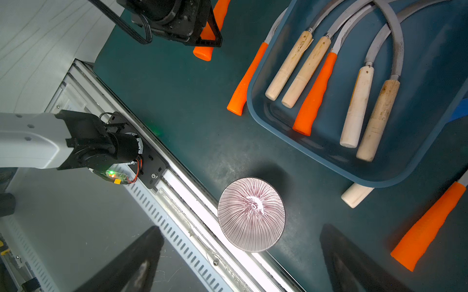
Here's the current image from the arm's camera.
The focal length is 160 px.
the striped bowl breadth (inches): 4.5
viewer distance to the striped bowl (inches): 12.1
